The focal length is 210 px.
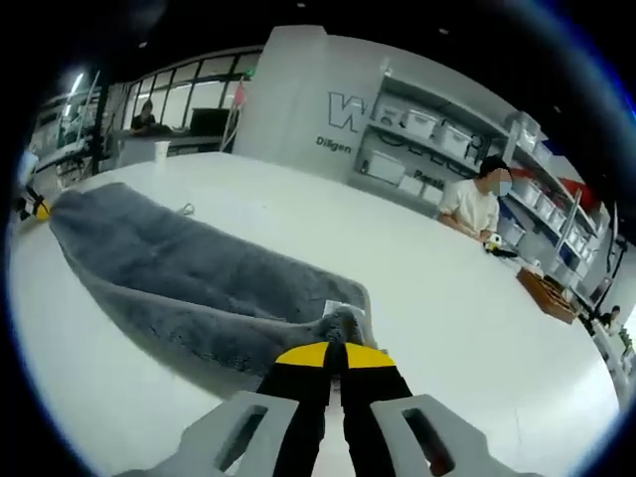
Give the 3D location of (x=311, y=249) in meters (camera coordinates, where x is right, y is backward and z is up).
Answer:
(-0.030, -0.356, -0.004)

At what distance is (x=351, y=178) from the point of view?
2.006 meters

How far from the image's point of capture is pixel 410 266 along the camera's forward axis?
41.1 cm

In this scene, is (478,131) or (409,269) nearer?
(409,269)

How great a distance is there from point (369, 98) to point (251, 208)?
2.503 m

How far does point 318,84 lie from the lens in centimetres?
209.5

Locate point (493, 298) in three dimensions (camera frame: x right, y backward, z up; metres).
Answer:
(0.405, -0.394, -0.127)

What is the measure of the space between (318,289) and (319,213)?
12.04 inches

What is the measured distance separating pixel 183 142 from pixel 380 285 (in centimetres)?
263.3

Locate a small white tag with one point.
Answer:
(338, 303)

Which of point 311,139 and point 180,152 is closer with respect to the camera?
point 180,152

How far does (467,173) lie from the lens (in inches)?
85.90

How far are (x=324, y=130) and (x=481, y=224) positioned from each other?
6.845 feet

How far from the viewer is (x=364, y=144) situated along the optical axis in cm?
233.6

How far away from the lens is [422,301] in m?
0.310

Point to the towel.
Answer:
(189, 278)

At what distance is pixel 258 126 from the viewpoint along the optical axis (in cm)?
236.2

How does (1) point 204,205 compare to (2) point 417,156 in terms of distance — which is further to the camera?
(2) point 417,156

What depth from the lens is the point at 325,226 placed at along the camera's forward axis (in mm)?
463
